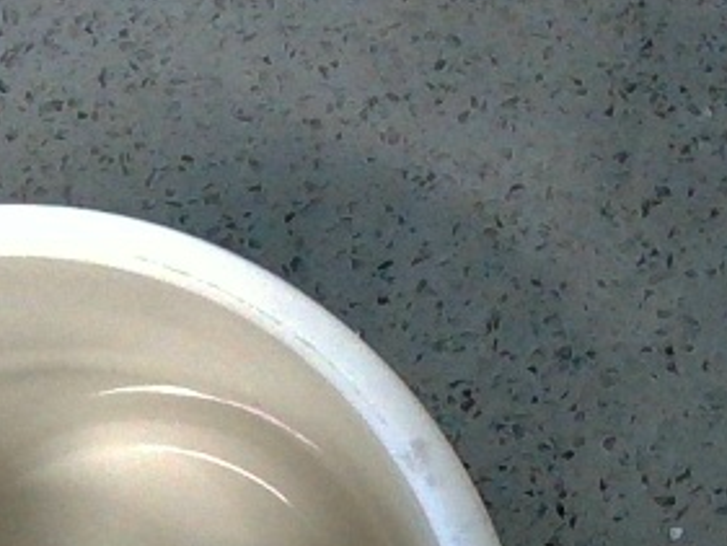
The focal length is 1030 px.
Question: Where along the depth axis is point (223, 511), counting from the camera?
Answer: 17.2 cm.

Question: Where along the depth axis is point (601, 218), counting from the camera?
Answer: 20.0 cm.

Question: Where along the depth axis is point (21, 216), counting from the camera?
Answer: 9.8 cm.

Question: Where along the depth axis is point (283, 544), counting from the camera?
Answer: 17.3 cm.

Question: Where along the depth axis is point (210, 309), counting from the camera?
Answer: 10.0 cm.

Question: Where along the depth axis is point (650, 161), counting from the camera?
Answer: 20.5 cm.

